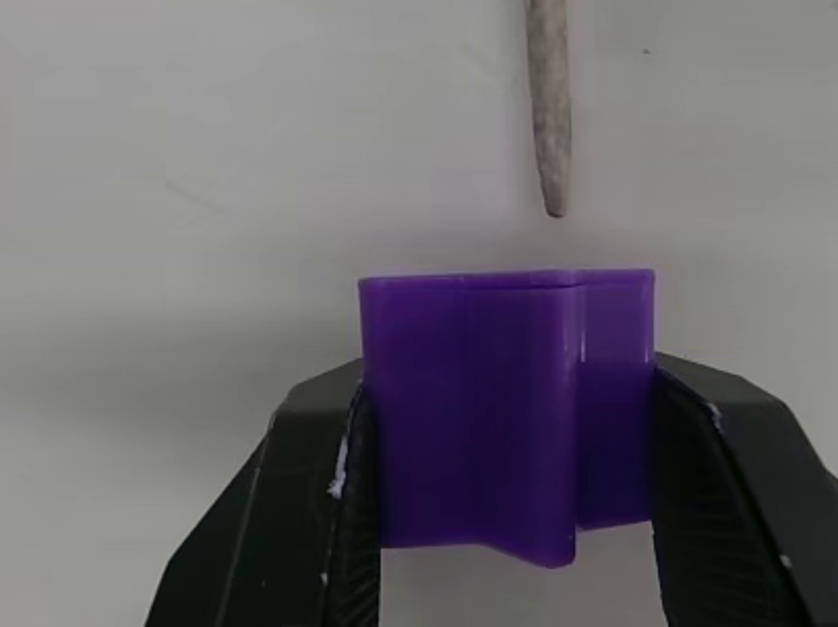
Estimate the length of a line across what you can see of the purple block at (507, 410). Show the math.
Actual size ≈ 3.0 cm
Opposite edges: (505, 274), (511, 555)
Size in pixels = √((511 − 505)² + (555 − 274)²) = 281 px
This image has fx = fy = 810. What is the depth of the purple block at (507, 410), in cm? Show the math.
Distance = focal length × actual size ÷ size in pixels = 810 × 3.0 ÷ 281 = 8.6 cm
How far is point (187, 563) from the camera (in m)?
0.07
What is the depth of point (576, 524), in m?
0.09
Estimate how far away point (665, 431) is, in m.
0.08
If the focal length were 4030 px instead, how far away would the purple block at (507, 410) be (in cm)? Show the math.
Distance = focal length × actual size ÷ size in pixels = 4030 × 3.0 ÷ 281 = 43.0 cm
